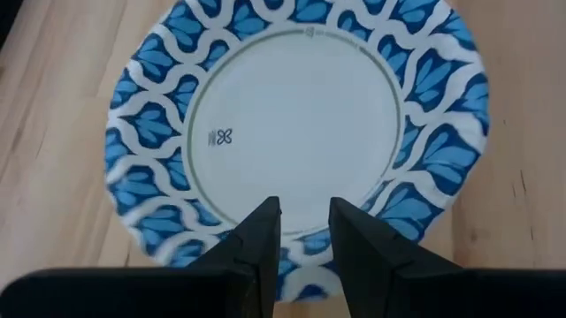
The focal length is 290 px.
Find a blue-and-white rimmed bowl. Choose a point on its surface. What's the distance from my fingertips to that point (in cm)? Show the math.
Where the fingertips would meet: pixel (311, 211), depth ≈ 11.0 cm
Blue-and-white rimmed bowl: pixel (305, 101), depth ≈ 18.1 cm
Ahead = object depth - fingertip depth = 18.1 - 11.0 = 7.1 cm
Right of the fingertips ≈ 0.3 cm
Down from the fingertips ≈ -5.7 cm
Straight-line distance = sqrt(ahead^2 + right^2 + down^2) = sqrt(7.1^2 + 0.3^2 + (-5.7)^2) = 9.1 cm
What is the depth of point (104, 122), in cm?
21.7
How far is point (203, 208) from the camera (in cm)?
16.7
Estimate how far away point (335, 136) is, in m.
0.169
